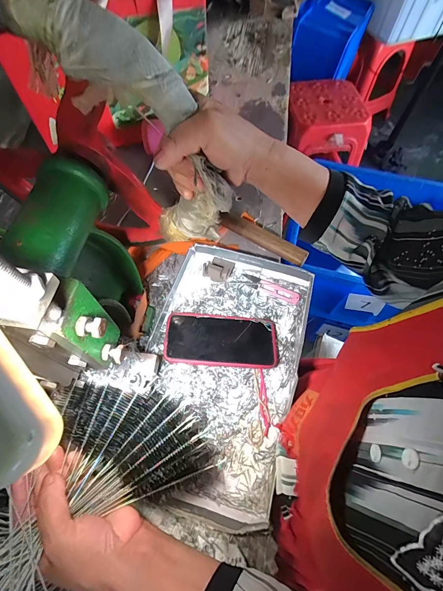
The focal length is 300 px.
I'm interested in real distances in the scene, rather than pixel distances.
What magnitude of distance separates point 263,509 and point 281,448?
0.083m

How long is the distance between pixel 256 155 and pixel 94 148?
155 mm

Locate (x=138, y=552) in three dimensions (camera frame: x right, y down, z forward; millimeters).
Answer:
(-69, 214, 250)

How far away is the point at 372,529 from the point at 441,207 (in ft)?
3.437

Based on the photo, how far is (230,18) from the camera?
95.8 cm

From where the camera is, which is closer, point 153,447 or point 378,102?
point 153,447

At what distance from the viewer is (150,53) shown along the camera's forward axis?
8.41 inches

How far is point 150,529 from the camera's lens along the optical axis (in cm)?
27.0

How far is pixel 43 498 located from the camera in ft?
0.826

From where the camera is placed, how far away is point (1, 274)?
5.38 inches

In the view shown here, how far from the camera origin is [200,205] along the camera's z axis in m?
0.292

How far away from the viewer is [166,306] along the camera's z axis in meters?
0.459

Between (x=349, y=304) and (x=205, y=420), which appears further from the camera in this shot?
(x=349, y=304)

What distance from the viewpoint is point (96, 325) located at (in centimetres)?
20.7

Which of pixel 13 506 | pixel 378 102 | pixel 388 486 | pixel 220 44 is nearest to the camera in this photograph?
pixel 388 486

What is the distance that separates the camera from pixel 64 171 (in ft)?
0.864

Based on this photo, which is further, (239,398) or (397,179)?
(397,179)

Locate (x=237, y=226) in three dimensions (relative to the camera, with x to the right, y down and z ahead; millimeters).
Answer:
(30, -123, 538)

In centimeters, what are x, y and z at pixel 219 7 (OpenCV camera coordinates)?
(-0.5, -91.6, 95.4)

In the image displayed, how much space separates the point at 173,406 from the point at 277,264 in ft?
0.885

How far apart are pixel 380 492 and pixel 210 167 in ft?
0.952

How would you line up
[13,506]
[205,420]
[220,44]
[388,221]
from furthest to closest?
[220,44] → [205,420] → [388,221] → [13,506]

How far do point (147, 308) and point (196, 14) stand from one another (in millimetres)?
488
